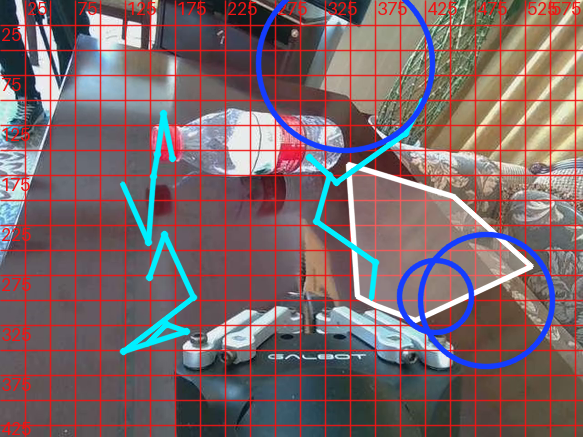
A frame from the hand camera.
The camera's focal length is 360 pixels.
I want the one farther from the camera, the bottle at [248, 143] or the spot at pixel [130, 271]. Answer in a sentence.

The bottle at [248, 143] is the farther one.

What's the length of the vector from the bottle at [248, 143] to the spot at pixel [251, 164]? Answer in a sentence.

That's roughly 2.1cm.

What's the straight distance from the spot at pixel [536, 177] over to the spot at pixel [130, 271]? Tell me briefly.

About 161.2cm, straight-line.

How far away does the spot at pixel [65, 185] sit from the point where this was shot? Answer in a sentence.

I'd estimate 29.2cm.

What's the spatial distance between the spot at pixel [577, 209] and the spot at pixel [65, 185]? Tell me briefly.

Best guess: 137.9cm.

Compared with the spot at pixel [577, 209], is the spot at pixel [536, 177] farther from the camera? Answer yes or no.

yes

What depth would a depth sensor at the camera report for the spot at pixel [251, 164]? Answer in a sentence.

I'd estimate 34.4cm.

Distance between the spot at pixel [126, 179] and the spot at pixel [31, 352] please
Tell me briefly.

approx 16.7cm

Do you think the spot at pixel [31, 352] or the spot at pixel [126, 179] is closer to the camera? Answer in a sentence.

The spot at pixel [31, 352] is closest.

